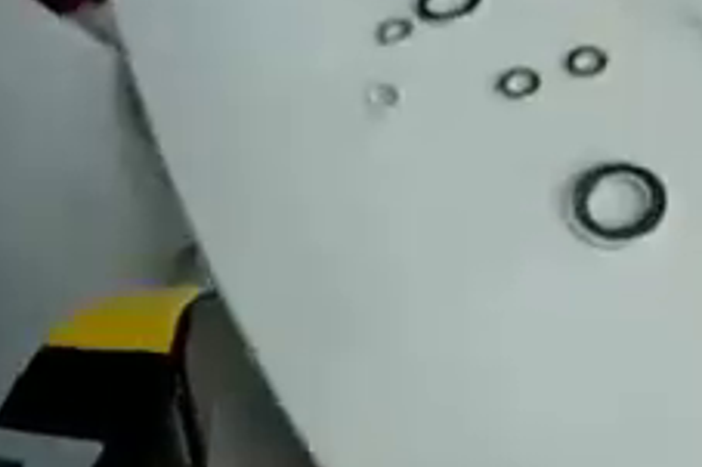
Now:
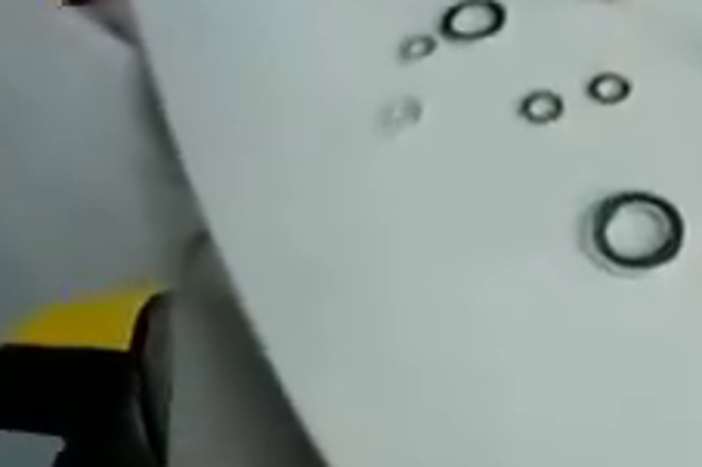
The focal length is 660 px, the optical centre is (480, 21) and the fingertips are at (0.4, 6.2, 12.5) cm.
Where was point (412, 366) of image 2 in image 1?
[396, 351]
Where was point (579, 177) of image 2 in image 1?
[558, 151]
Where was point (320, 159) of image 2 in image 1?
[300, 146]
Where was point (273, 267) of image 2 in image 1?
[258, 259]
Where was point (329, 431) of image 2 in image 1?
[315, 428]
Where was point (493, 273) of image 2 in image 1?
[474, 252]
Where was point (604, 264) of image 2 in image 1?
[586, 237]
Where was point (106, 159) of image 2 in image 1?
[93, 155]
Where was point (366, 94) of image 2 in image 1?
[346, 80]
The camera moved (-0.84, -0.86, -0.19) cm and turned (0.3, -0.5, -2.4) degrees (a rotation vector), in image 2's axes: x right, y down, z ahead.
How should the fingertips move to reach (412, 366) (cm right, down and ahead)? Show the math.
Same point in image 1: (396, 351)
Lens distortion: too large to triangulate
Depth ~ 20.1 cm
Right of the camera ~ -2.3 cm
Down from the camera ~ 11.7 cm
Offset = (right, down, depth) - fingertips = (-2.3, 11.7, 20.1) - (0.4, 6.2, 12.5) = (-2.7, 5.5, 7.6) cm
Is that point where the fingertips would close? no
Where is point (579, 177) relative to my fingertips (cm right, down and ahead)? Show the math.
Same point in image 1: (558, 151)
Lens distortion: small
With the camera's turn undone = (558, 151) rotated by (-0.3, 0.5, 2.4) degrees = (558, 158)
Parallax in x = 558 - 579 = -21 px
Pixels from centre = 558 - 480 = 78 px
Depth = (focal length * move right - pixels from centre * move ahead) / parallax = (660 * (-0.84) - 78 * (-0.19)) / (-21) = (-554.4 - (-14.82)) / (-21) = -539.58 / (-21) = 25.7 cm
Right of the camera ~ 4.0 cm
Down from the camera ~ 6.3 cm
Offset = (right, down, depth) - fingertips = (4.0, 6.3, 25.7) - (0.4, 6.2, 12.5) = (3.6, 0.1, 13.2) cm
Is that point where the fingertips would close? no
